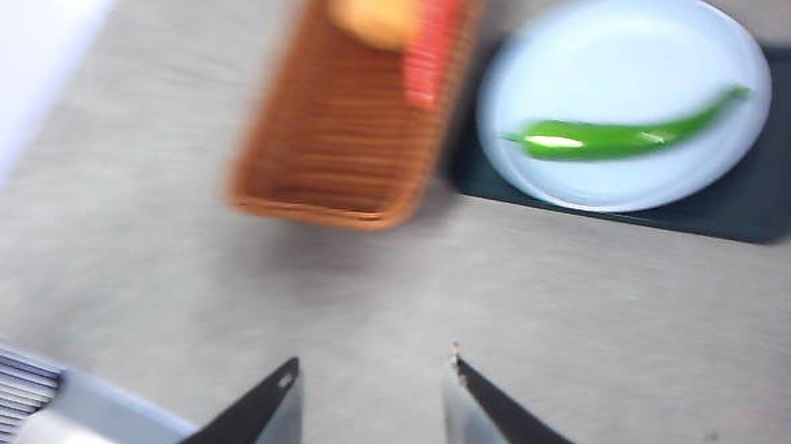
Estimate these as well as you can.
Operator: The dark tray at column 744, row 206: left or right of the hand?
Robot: right
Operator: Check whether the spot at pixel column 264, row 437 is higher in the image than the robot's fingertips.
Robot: no
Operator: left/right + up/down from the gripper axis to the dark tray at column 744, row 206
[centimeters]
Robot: 25.6 centimeters right, 4.6 centimeters down
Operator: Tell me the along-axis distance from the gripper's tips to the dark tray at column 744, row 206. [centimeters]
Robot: 28.5 centimeters
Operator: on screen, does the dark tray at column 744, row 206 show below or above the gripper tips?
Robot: above
